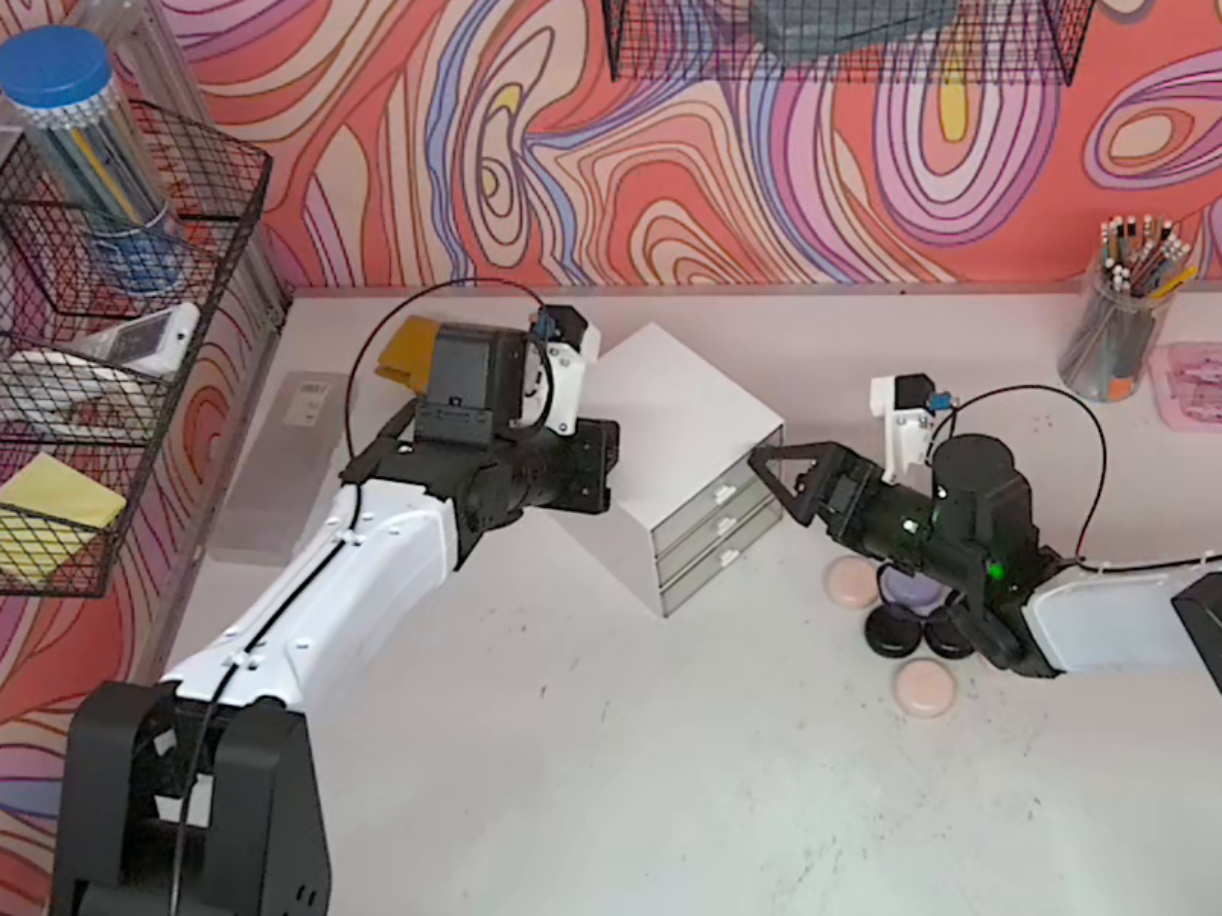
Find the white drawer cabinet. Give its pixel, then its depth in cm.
(682, 499), 88.6 cm
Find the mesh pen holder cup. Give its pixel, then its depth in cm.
(1116, 338), 108.7 cm
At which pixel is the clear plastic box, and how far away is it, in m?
(305, 423), 1.083 m
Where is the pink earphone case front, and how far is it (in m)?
(918, 679), 0.928 m
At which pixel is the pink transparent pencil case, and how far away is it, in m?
(1207, 384), 1.133 m
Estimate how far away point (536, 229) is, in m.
1.203
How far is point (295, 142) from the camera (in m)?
1.111
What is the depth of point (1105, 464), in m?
0.850
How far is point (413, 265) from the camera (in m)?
1.238
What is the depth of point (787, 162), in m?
1.148
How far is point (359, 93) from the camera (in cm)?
107.3
